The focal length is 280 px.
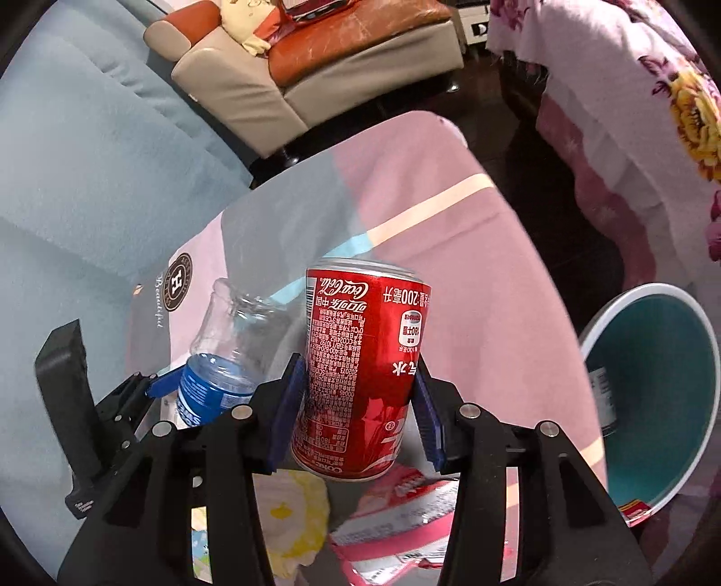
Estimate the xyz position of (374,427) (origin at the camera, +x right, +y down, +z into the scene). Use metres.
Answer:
(0.007, 0.053, 0.099)

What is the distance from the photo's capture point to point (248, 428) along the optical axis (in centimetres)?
7.1

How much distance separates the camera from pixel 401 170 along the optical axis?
0.719ft

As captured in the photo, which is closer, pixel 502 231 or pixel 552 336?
pixel 552 336

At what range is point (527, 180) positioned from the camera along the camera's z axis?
0.676m

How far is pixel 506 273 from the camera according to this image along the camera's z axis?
161 millimetres

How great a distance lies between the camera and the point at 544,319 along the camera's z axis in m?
0.143

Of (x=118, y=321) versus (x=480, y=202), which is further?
(x=118, y=321)

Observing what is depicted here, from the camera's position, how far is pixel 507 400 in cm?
13.9

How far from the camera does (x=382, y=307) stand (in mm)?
96

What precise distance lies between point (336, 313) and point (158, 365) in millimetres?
343

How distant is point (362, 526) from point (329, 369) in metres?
0.115

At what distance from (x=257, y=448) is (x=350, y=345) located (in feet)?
0.159

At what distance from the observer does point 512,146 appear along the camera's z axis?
725 millimetres

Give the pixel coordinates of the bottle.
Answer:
[235, 343]

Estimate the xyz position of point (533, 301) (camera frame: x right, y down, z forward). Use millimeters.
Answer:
(111, 7, 149)

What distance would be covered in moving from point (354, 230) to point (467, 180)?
99 mm

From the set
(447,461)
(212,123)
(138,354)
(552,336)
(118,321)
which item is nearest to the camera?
(447,461)

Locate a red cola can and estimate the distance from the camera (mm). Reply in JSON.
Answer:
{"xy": [361, 343], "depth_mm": 97}
